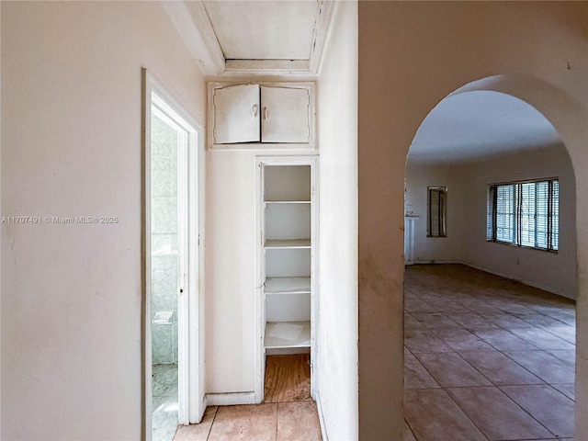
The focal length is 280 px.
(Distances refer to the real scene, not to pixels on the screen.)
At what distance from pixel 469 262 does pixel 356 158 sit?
831 cm

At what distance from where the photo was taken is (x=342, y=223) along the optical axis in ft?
4.58

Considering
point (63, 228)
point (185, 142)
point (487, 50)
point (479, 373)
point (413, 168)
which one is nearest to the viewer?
point (63, 228)

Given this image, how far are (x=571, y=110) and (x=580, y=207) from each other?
0.43 meters

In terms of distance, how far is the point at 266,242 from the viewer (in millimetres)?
2869

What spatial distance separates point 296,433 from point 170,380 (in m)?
1.35

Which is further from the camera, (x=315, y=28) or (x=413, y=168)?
(x=413, y=168)

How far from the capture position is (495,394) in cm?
237

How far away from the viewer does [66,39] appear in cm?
84

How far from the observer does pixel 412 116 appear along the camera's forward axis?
110 cm

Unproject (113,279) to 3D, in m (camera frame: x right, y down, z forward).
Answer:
(-0.69, 0.23, 1.07)

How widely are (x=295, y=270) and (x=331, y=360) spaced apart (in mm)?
1417

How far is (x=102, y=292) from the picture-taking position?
1.00 metres

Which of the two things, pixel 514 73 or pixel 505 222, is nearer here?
pixel 514 73

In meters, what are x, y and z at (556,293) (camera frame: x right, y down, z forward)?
(4.93, 1.37, 5.21)

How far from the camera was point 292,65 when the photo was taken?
2.23 metres

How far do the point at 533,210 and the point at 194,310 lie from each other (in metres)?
6.99

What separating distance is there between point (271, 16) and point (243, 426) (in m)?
2.88

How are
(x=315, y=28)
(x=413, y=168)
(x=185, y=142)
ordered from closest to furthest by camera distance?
(x=315, y=28) < (x=185, y=142) < (x=413, y=168)

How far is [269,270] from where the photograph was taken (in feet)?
10.2

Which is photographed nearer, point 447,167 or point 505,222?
point 505,222

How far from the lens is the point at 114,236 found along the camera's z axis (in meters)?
1.07

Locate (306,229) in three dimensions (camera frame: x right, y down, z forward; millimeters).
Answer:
(138, 97, 3080)
